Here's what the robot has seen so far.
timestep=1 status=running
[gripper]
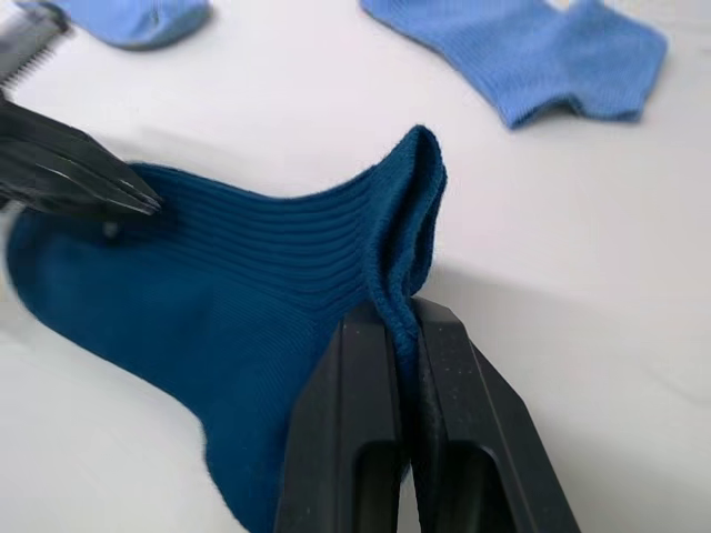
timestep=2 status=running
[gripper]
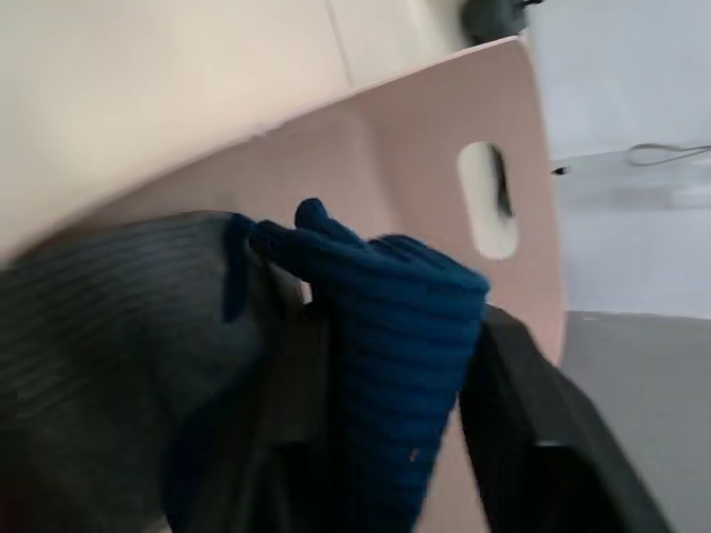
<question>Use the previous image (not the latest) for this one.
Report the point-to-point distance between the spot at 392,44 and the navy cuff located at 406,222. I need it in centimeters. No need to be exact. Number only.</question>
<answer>22</answer>
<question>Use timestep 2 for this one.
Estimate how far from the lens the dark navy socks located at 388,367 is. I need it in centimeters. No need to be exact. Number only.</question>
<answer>7</answer>
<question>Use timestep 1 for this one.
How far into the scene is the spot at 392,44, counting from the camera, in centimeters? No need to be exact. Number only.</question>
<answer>27</answer>
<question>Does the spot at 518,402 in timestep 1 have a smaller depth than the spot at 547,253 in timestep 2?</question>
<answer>yes</answer>
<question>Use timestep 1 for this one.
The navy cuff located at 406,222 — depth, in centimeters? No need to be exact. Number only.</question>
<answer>9</answer>
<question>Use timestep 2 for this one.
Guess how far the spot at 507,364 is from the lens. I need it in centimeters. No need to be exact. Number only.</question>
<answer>7</answer>
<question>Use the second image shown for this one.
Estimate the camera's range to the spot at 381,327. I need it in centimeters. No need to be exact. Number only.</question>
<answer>7</answer>
